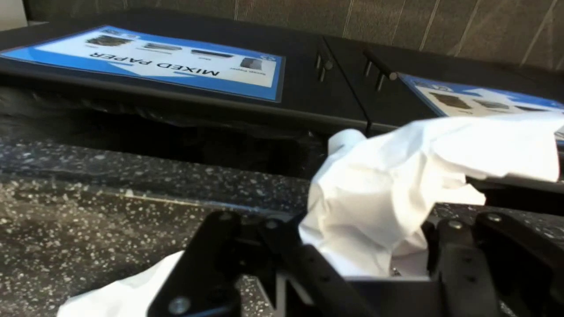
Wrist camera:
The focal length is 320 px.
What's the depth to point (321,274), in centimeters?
8.4 centimeters, roughly.
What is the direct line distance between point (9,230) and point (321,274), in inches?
Best guess: 6.8 inches.
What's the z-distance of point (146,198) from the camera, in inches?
Around 6.1 inches.
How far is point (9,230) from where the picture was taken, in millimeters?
Around 167 millimeters.
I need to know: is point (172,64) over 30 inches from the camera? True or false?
false
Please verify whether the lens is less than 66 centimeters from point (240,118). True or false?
true
